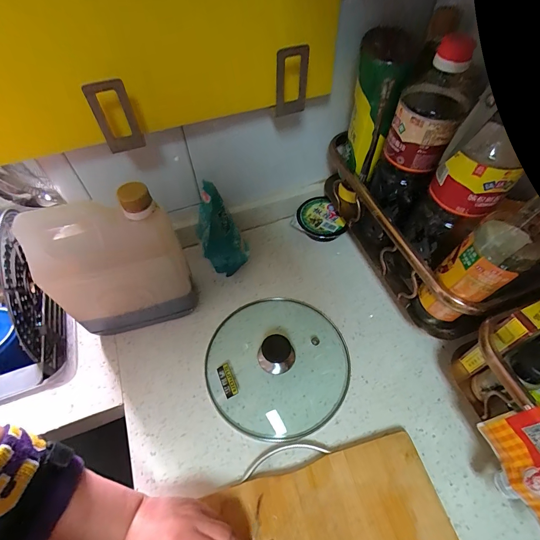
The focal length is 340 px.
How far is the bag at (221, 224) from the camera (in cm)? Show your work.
Opposite edges: (201, 182), (244, 264)
True size ≈ 13.8 cm
Size in pixels = √((244 − 201)² + (264 − 182)²) = 93 px
Distance = focal length × true size / size in pixels = 340 × 13.8 / 93 = 50.5 cm
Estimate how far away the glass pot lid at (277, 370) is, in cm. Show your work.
Opposite edges: (204, 370), (350, 370)
True size ≈ 20.1 cm
Size in pixels = 350 − 204 = 146 px
Distance = focal length × true size / size in pixels = 340 × 20.1 / 146 = 46.8 cm
